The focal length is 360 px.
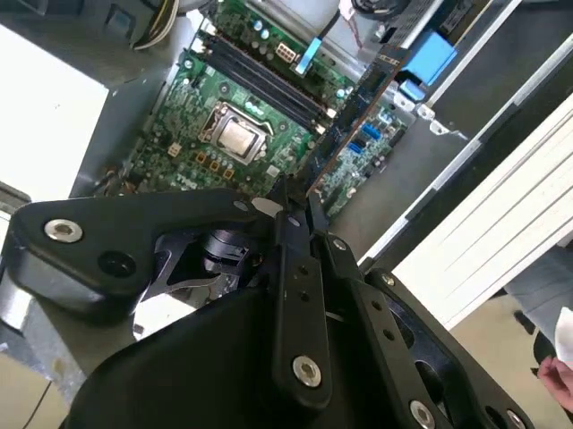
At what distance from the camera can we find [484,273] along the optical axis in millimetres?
529

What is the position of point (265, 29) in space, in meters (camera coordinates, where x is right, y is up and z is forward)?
(-0.020, 0.183, 0.349)

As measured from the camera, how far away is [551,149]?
425mm

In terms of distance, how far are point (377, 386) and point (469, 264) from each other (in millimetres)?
515

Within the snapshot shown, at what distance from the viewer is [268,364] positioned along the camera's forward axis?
0.063 meters

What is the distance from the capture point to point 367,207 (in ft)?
1.226

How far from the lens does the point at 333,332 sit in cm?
8.7

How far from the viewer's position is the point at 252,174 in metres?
0.431

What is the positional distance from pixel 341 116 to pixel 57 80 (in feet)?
0.694

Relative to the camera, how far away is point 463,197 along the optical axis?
266 mm

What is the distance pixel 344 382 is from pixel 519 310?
1.966m

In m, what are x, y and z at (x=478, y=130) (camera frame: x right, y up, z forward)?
(0.138, 0.060, 0.252)

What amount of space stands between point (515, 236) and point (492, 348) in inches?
63.90

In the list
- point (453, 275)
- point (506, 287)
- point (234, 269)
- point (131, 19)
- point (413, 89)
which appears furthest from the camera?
point (506, 287)

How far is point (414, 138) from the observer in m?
0.374

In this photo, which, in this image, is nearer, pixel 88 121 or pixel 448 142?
pixel 88 121

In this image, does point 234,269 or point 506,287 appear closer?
point 234,269

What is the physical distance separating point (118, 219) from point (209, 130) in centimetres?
34.0

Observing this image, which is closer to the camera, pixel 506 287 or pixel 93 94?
pixel 93 94

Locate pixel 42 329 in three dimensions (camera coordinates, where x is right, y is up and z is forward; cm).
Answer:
(-4.4, -2.1, 6.4)

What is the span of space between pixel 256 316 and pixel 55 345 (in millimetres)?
39

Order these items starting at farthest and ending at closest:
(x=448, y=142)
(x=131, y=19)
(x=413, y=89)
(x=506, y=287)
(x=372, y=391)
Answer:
(x=506, y=287)
(x=131, y=19)
(x=448, y=142)
(x=413, y=89)
(x=372, y=391)

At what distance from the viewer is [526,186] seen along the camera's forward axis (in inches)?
17.72
